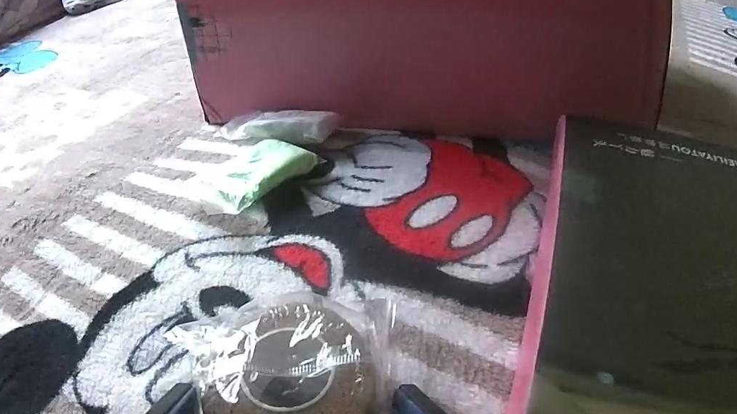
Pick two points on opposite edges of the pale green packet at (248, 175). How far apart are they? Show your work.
Physical size: about 5.3 cm
Edges: (206, 201), (298, 147)
Size in pixels = sqrt((298 - 206)^2 + (201 - 147)^2) = 107 px
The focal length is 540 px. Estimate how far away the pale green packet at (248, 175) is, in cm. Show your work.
Distance = focal length * physical size / size in pixels = 540 * 5.3 / 107 = 26.7 cm
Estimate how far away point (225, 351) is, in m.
0.133
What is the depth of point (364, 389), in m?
0.122
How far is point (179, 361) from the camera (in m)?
0.189
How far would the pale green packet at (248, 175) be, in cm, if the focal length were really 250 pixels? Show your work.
Distance = focal length * physical size / size in pixels = 250 * 5.3 / 107 = 12.4 cm
